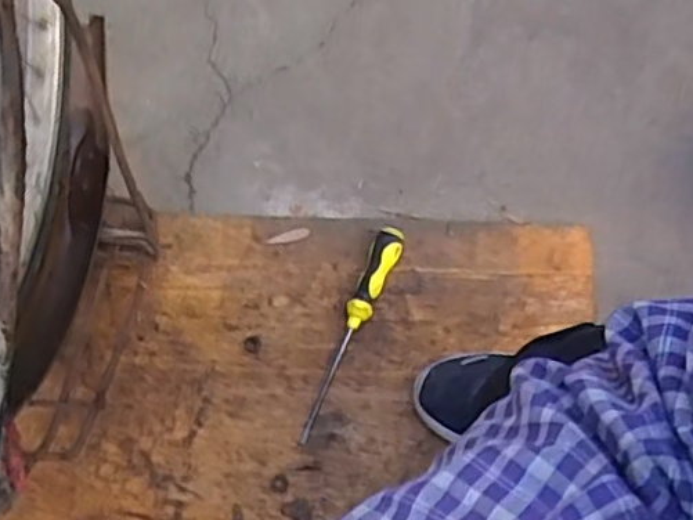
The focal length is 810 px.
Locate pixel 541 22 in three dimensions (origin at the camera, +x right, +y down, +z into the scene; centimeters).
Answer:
(24.3, -29.4, 104.4)

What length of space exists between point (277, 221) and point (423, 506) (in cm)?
66.5

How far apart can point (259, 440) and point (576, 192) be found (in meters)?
0.458

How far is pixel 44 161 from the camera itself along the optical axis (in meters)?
0.783

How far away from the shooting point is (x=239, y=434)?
833 mm

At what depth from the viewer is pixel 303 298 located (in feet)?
2.892

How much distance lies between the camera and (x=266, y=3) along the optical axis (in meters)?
1.017

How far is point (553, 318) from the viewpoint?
87.6 cm

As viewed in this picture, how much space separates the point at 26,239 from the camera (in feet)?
2.393

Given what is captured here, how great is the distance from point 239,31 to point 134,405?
466 mm

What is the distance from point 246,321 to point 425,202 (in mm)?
251

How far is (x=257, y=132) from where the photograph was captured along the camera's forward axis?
3.206 feet

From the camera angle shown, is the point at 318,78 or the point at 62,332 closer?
the point at 62,332

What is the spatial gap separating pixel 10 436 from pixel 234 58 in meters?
0.546

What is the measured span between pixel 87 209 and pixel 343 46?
1.201 ft

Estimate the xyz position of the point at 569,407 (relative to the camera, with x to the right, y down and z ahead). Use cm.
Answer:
(8.1, 5.4, 29.3)

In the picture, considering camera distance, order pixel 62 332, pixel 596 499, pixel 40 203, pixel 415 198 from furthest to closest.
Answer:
pixel 415 198 → pixel 62 332 → pixel 40 203 → pixel 596 499

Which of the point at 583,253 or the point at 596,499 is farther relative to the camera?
the point at 583,253

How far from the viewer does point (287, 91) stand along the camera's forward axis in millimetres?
1000

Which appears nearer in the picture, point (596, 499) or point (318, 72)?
point (596, 499)

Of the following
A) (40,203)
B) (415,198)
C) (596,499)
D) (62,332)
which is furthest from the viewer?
(415,198)

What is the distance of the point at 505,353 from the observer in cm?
85.7

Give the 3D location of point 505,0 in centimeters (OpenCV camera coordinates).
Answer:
(19.9, -32.2, 104.8)
